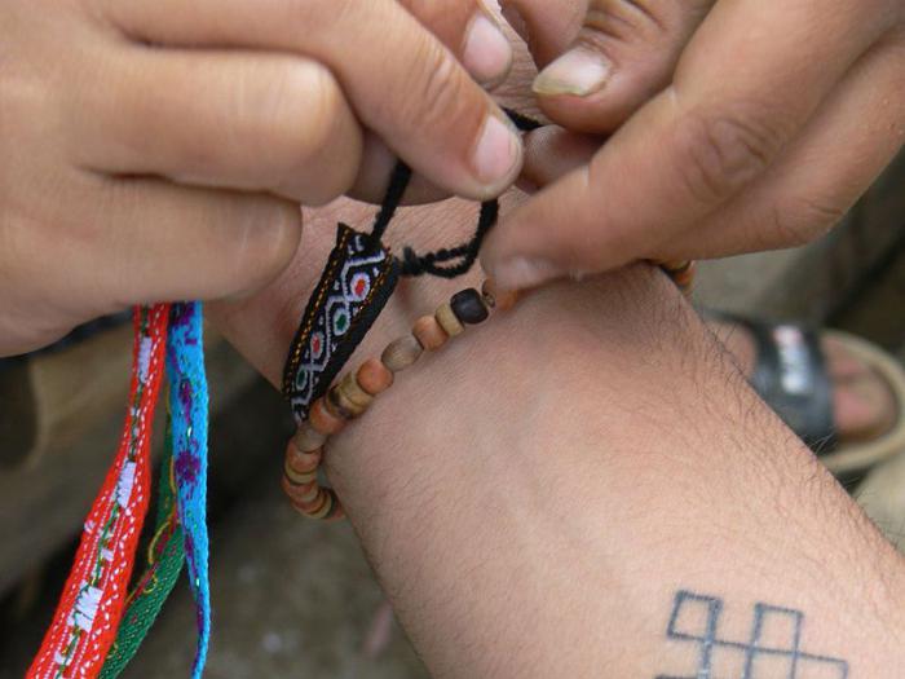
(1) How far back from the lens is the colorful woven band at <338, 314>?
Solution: The camera is 26.2 cm from the colorful woven band at <338, 314>.
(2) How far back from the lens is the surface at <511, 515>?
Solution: The camera is 25.2 cm from the surface at <511, 515>.
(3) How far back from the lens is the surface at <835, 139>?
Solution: The camera is 24.3 cm from the surface at <835, 139>.
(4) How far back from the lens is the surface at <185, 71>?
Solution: The camera is 21.3 cm from the surface at <185, 71>.
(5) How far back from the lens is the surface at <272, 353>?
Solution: The camera is 27.9 cm from the surface at <272, 353>.
